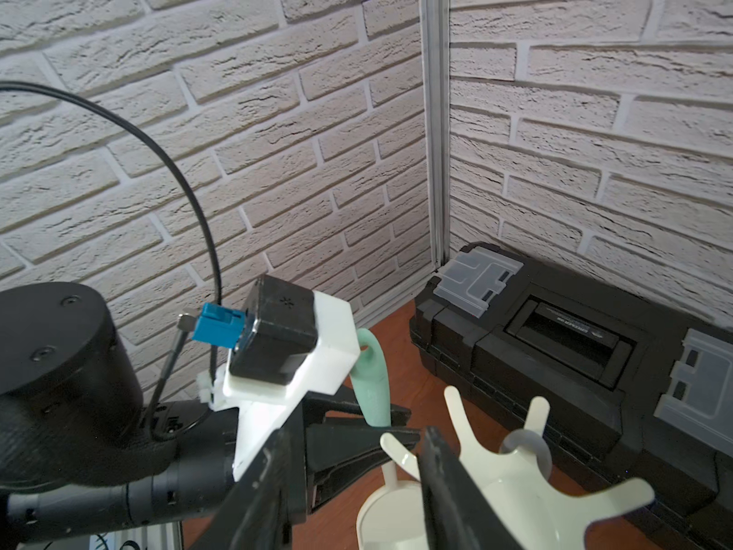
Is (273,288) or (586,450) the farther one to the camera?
(586,450)

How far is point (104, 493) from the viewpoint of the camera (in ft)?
0.477

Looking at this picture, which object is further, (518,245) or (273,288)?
(518,245)

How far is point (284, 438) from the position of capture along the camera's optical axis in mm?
89

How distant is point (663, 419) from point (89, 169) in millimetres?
698

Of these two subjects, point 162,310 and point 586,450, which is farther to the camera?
point 162,310

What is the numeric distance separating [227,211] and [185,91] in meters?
0.162

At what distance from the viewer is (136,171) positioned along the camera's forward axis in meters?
0.401

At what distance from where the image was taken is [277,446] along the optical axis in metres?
0.084

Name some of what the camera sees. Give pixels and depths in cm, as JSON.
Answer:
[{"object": "black toolbox", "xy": [598, 356], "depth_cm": 38.2}]

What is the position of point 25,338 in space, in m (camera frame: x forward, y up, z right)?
(0.118, -0.024, -0.135)

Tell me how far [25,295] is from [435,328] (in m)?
0.435

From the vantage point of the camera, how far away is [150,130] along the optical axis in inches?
15.35

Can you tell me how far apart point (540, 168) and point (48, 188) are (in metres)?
0.681

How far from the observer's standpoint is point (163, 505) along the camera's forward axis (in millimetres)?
149

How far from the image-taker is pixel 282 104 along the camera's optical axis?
0.463 m

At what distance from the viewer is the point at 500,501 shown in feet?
0.416

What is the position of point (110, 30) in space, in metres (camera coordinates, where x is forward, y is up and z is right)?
(0.331, 0.256, -0.287)
